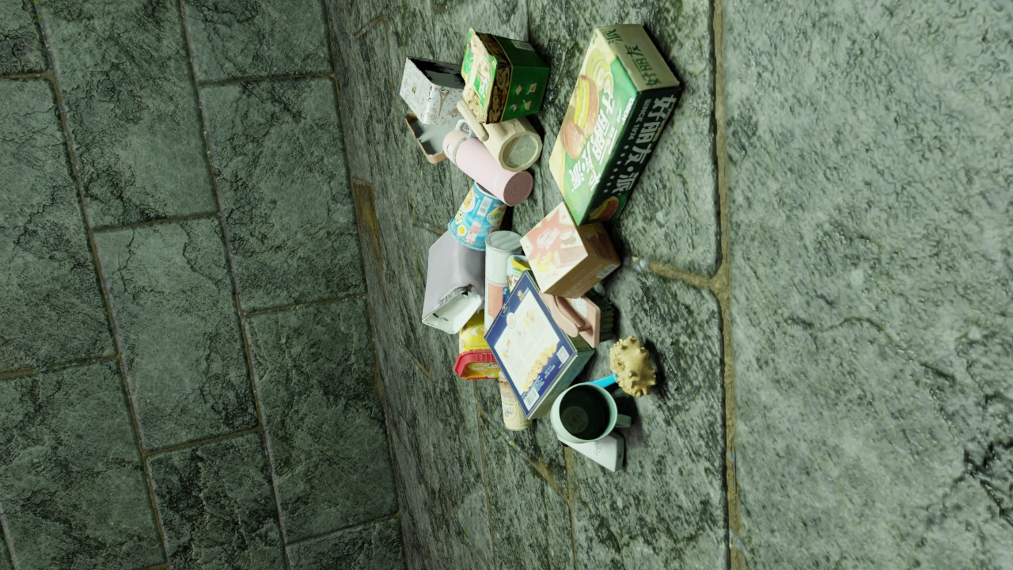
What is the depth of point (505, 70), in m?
1.070
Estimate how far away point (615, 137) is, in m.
0.871
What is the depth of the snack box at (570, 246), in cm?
101.2
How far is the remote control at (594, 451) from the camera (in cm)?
113.2
